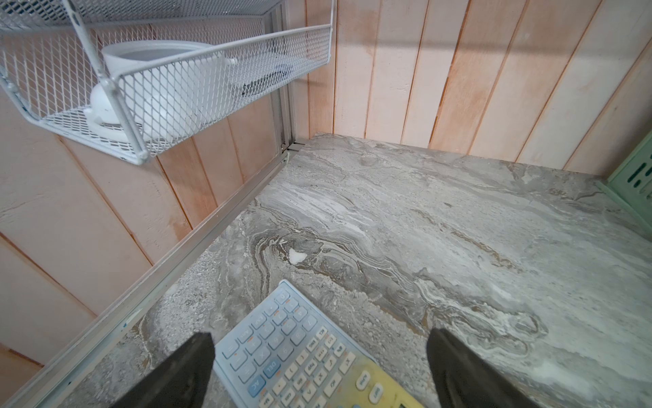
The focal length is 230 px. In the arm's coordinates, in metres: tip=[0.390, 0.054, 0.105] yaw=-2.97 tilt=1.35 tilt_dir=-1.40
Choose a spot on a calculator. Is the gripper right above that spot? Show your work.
Calculator: at (303, 356)
Where the gripper would land: (322, 397)
Gap right in the image ≈ -0.012 m
Gap up in the image ≈ 0.022 m
Image right, in the arm's axes = (cos(yaw), sin(yaw)) = (cos(-2.97), sin(-2.97)) = (-0.985, -0.171)
Image up, in the arm's axes = (-sin(yaw), cos(yaw)) = (0.171, -0.985)
Move = gap right × image right + gap up × image up = -0.012 × (-0.985, -0.171) + 0.022 × (0.171, -0.985) = (0.016, -0.020) m
Goal = tip + move = (0.390, 0.054) + (0.016, -0.020) = (0.406, 0.034) m
Distance to move = √(0.016² + (-0.020)²) = 0.026 m
Lined up (within 0.02 m)? 0.026 ≥ 0.02, so no
